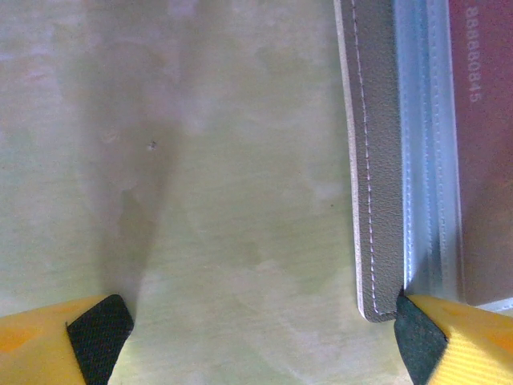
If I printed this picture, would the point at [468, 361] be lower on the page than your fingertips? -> Yes.
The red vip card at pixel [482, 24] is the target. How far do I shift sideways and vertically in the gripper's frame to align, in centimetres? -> Aligning the claw with the red vip card at pixel [482, 24] in the gripper's own frame takes 5.0 cm to the right and 7.1 cm up.
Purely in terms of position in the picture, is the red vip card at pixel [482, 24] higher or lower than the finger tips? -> The red vip card at pixel [482, 24] is higher in the picture.
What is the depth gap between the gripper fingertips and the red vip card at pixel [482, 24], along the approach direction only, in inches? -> Something like 0.5 in.
